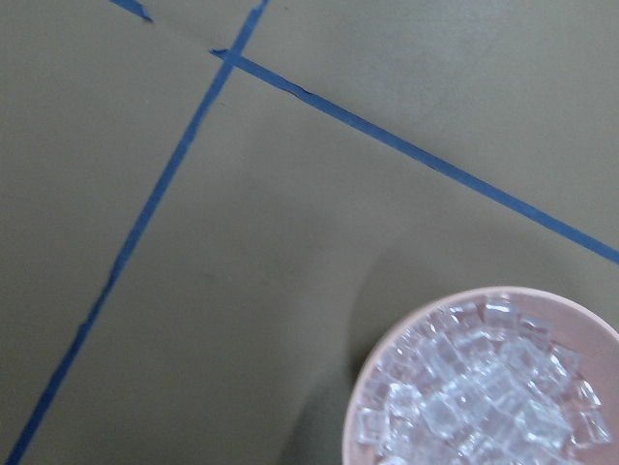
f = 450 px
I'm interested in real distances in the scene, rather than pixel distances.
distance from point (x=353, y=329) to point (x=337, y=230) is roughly 0.085 metres
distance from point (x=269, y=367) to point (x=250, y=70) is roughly 0.250 metres
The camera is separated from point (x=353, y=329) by 0.376 metres.
